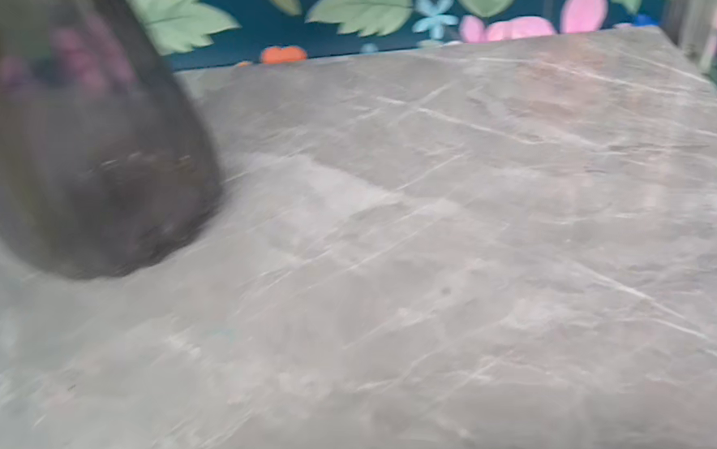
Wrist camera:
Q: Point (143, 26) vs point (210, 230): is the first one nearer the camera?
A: yep
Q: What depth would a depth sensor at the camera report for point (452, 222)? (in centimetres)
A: 28.6 cm
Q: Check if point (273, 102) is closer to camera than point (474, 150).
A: nope
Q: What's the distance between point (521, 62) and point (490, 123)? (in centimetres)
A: 8.0 cm
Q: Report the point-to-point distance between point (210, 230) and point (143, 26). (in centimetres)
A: 9.5 cm
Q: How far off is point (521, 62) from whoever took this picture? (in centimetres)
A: 39.6 cm
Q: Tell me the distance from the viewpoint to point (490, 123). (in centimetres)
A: 34.6 cm
